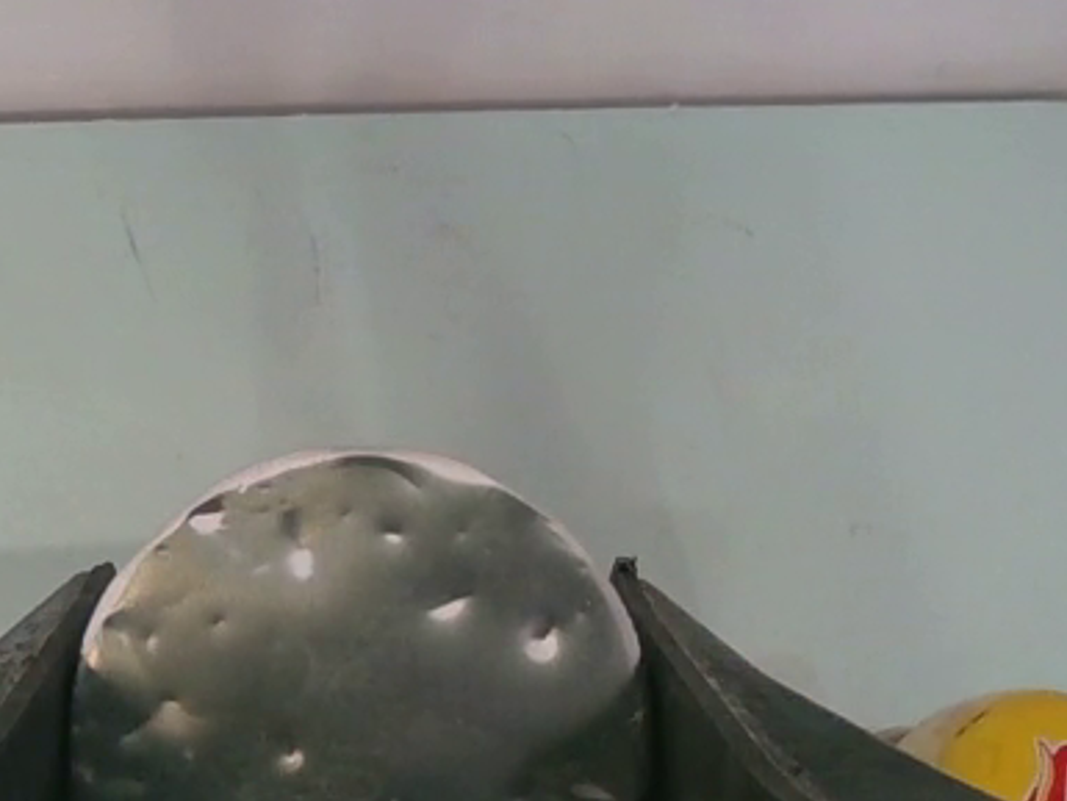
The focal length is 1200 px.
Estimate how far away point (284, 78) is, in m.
0.382
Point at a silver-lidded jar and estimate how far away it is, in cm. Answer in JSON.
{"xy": [356, 746], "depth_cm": 11.0}
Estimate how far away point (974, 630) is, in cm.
34.6
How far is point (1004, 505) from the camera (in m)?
0.362
